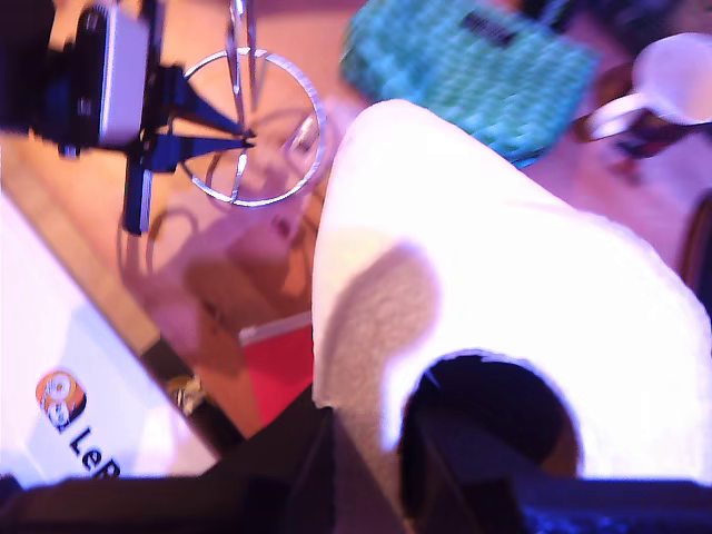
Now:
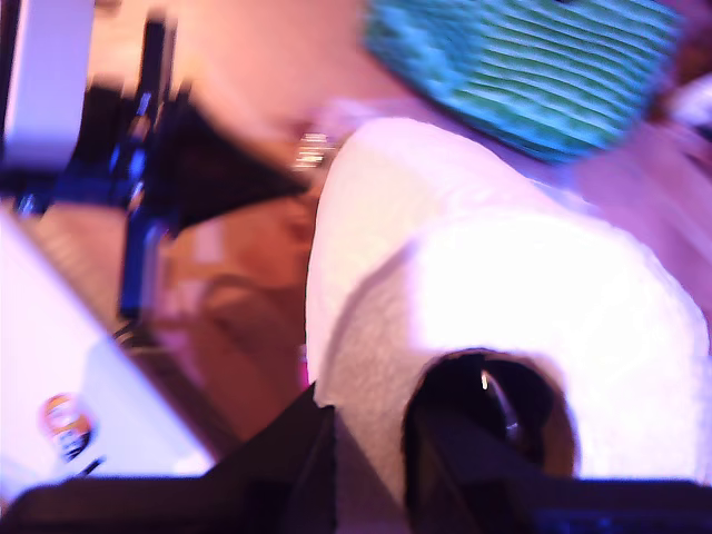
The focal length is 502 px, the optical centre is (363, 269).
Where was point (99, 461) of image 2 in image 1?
[88, 428]
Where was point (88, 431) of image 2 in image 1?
[80, 399]
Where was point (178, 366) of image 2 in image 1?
[169, 341]
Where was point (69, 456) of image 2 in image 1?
[63, 427]
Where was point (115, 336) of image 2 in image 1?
[111, 314]
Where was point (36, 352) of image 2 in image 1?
[35, 327]
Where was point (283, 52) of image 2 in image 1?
[273, 80]
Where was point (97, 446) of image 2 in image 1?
[87, 414]
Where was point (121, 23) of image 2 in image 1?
hidden
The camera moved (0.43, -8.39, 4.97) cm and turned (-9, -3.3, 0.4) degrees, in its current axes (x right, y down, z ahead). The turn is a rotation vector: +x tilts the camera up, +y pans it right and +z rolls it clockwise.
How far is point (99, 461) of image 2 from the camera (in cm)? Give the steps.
Match in image 1: (88, 428)
Lens distortion: small
Without the rotation = (88, 428) rotated by (9, 3.3, -0.4) degrees = (134, 343)
Shift in y = 343 - 461 = -118 px
Pixels from centre = 343 - 269 = 74 px
Depth = (focal length * move down - pixels from centre * move ahead) / shift = (502 * (-8.39) - 74 * 4.97) / (-118) = (-4211.78 - 367.78) / (-118) = -4579.56 / (-118) = 38.8 cm
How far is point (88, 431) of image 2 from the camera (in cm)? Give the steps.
Match in image 1: (80, 399)
Lens distortion: small
Without the rotation = (80, 399) rotated by (9, 3.3, -0.4) degrees = (125, 317)
Shift in y = 317 - 431 = -114 px
Pixels from centre = 317 - 269 = 48 px
Depth = (focal length * move down - pixels from centre * move ahead) / shift = (502 * (-8.39) - 48 * 4.97) / (-114) = (-4211.78 - 238.56) / (-114) = -4450.34 / (-114) = 39.0 cm
